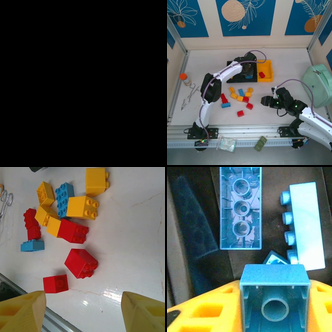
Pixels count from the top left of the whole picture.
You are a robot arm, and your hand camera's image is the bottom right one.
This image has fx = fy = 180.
Input: How far am I from the blue lego located at (x=275, y=281), measured at the fingertips?
Output: 1.8 cm
